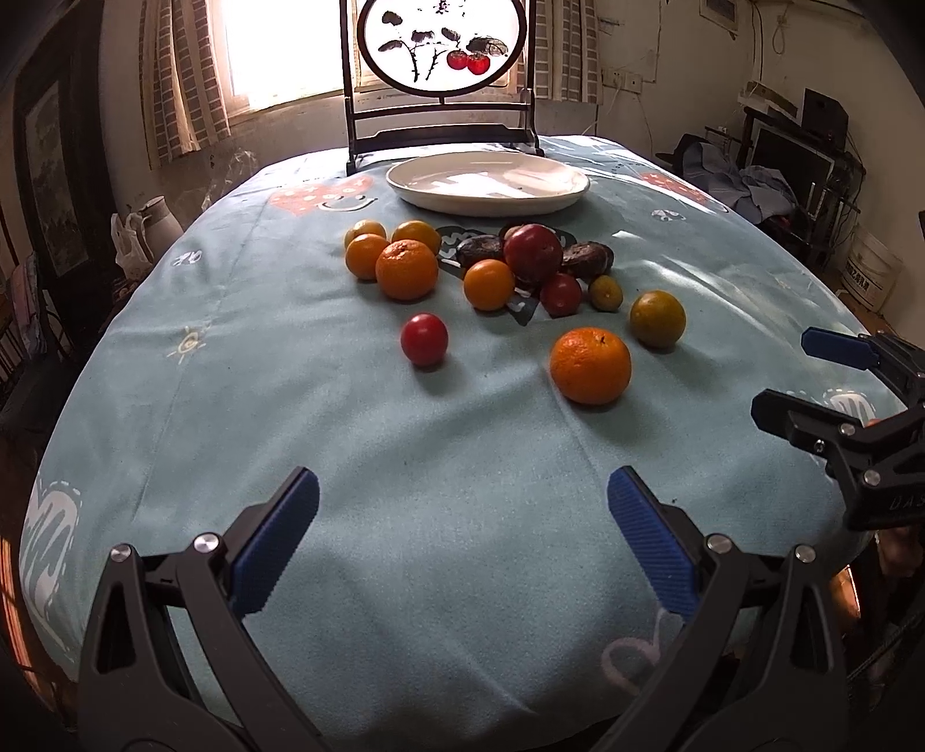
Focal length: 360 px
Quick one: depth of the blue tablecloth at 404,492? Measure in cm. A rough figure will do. About 15 cm from the camera.
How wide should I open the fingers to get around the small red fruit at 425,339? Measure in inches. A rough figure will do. The small red fruit at 425,339: about 1 in.
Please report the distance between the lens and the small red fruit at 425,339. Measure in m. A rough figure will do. Maybe 0.20 m.
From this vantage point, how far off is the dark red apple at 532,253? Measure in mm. Its depth is about 217 mm.
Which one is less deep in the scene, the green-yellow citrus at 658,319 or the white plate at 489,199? The green-yellow citrus is closer to the camera.
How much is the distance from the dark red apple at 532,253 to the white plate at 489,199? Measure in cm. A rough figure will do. It's about 13 cm.
